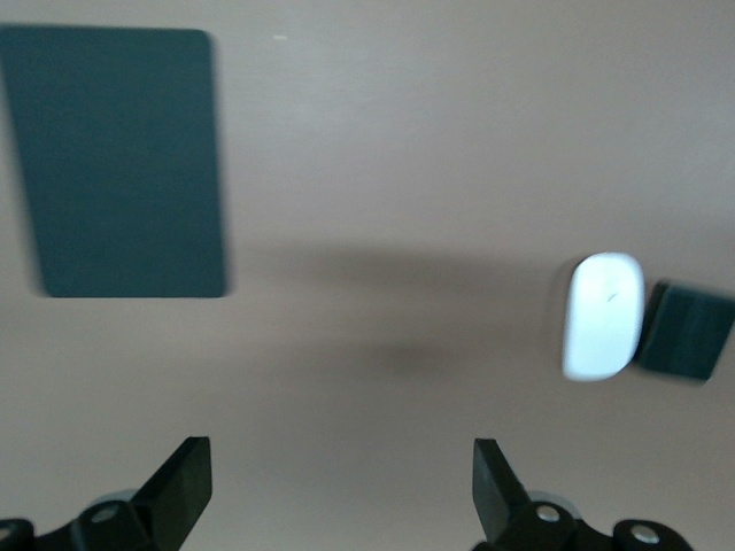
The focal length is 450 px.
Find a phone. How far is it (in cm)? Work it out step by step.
Position in the image: (687, 334)
Edges: (676, 376), (697, 288)
Span in pixels = sqrt((697 - 676)^2 + (376 - 288)^2) = 90 px
Real span ≈ 8.5 cm
Distance from the camera = focal length * real span / span in pixels = 450 * 8.5 / 90 = 42.5 cm
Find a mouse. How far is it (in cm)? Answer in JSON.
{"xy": [604, 316], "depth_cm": 38.1}
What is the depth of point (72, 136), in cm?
34.4
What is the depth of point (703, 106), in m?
0.355
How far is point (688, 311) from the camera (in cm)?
39.0
